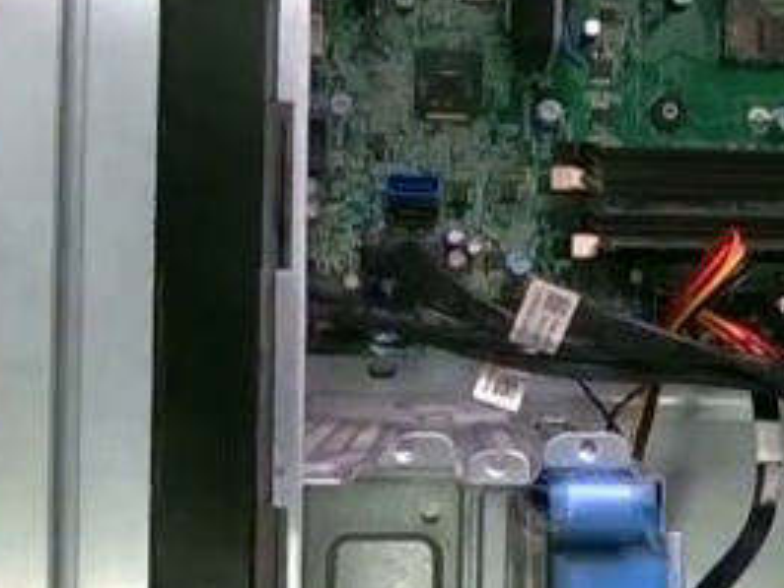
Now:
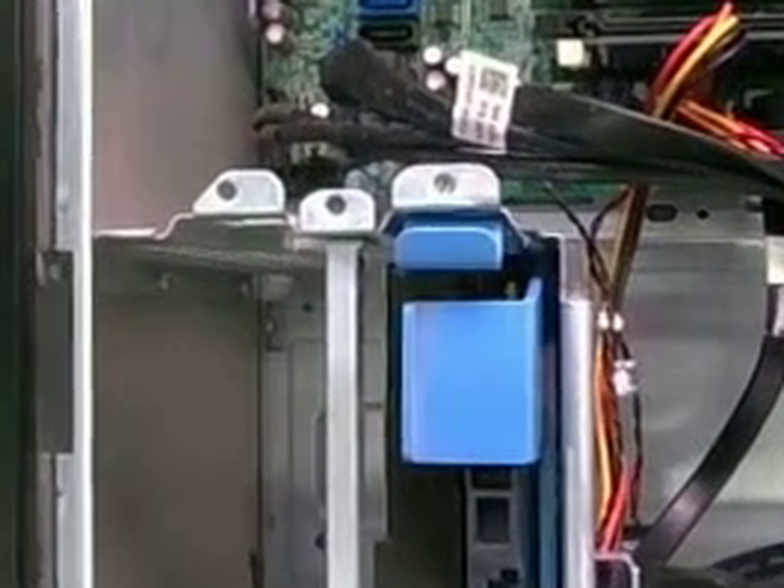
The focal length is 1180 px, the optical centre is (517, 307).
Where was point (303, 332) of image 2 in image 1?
hidden
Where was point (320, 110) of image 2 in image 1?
[352, 282]
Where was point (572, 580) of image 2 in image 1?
out of view
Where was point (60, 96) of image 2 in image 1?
[277, 375]
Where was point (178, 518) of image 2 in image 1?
out of view
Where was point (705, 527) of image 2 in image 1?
out of view
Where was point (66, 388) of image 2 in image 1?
out of view
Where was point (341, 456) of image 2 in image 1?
out of view
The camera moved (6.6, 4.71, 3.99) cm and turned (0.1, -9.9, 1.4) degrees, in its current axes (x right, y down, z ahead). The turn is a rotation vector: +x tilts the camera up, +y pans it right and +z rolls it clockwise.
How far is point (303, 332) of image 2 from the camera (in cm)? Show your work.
Same point in image 1: hidden, so can't triangulate
Depth ≈ 34.6 cm
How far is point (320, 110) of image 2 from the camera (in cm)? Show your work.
Same point in image 1: (352, 282)
Lens distortion: small
Without the rotation = (352, 282) rotated by (-0.1, 9.9, -1.4) degrees = (556, 286)
Parallax in x = 556 - 320 = 236 px
Pixels from centre = 556 - 517 = 39 px
Depth = (focal length * move right - pixels from centre * move ahead) / parallax = (1180 * 6.6 - 39 * 3.99) / 236 = (7788 - 155.61) / 236 = 7632.39 / 236 = 32.3 cm
